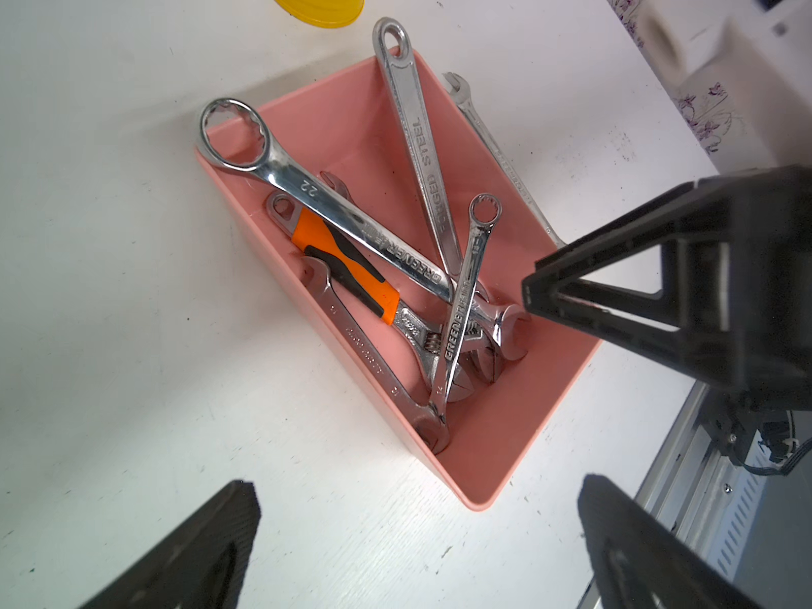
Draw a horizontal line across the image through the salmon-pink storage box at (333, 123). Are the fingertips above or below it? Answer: The fingertips appear below the salmon-pink storage box at (333, 123) in the image.
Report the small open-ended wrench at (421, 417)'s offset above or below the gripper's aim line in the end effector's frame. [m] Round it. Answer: The gripper's vertical error to the small open-ended wrench at (421, 417), expressed in its own frame, is 0.10 meters down.
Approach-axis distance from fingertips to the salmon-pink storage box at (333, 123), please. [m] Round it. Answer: Approximately 0.20 meters.
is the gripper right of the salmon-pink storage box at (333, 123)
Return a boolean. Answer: true
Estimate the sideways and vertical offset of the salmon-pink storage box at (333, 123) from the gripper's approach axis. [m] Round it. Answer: It's 0.06 meters to the left and 0.08 meters up.
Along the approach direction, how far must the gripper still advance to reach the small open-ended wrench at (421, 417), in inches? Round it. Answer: About 5 inches, forward only.
